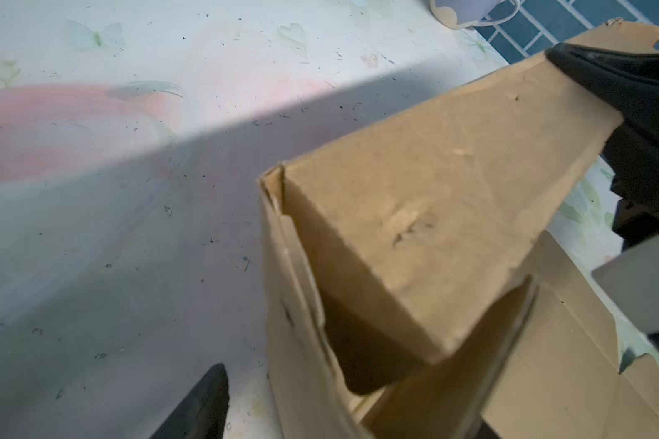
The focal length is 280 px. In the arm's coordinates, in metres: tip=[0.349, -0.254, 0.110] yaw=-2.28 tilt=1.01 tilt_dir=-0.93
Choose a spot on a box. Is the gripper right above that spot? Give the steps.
Box: at (406, 218)
Spot straight below the gripper: (264, 378)
Gap right in the picture ≈ 0.004 m
Gap up in the picture ≈ 0.030 m
Picture right, in the arm's axes = (cos(yaw), sin(yaw)) = (cos(-2.28), sin(-2.28)) = (-0.651, -0.759)
Picture up, in the arm's axes = (-sin(yaw), cos(yaw)) = (0.759, -0.651)
Move = gap right × picture right + gap up × picture up = 0.004 × (-0.651, -0.759) + 0.030 × (0.759, -0.651) = (0.020, -0.023) m
New position = tip + move = (0.349, -0.254) + (0.020, -0.023) = (0.369, -0.277) m
Length of the move = √(0.020² + (-0.023)²) = 0.030 m
Lined up (within 0.02 m)? 0.030 ≥ 0.02, so no
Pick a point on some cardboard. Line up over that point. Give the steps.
Cardboard: at (561, 393)
Spot straight below the gripper: (264, 378)
Gap right in the picture ≈ 0.252 m
Gap up in the picture ≈ -0.013 m
Picture right, in the arm's axes = (cos(yaw), sin(yaw)) = (cos(-2.28), sin(-2.28)) = (-0.651, -0.759)
Picture up, in the arm's axes = (-sin(yaw), cos(yaw)) = (0.759, -0.651)
Move = gap right × picture right + gap up × picture up = 0.252 × (-0.651, -0.759) + (-0.013) × (0.759, -0.651) = (-0.174, -0.183) m
New position = tip + move = (0.349, -0.254) + (-0.174, -0.183) = (0.175, -0.437) m
Length of the move = √((-0.174)² + (-0.183)²) = 0.253 m
Lined up before the move (within 0.02 m)? 0.253 ≥ 0.02, so no
